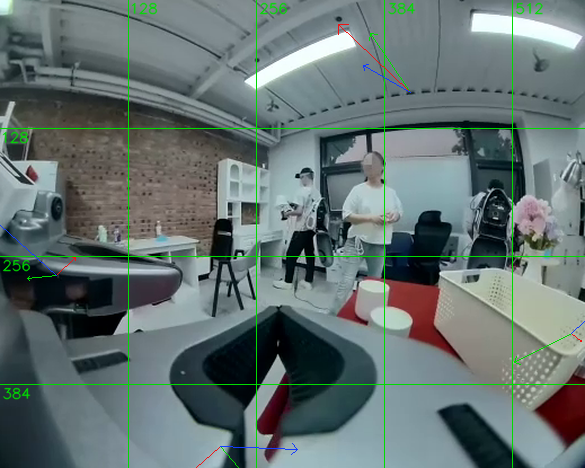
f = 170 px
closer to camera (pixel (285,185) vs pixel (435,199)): pixel (435,199)
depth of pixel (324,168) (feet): 10.4
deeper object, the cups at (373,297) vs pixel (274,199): pixel (274,199)
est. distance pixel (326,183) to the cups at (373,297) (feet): 10.2
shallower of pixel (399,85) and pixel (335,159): pixel (399,85)
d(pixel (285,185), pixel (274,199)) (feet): 1.2
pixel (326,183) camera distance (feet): 10.7
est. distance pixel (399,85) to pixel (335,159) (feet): 5.5
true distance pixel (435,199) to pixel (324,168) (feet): 6.6
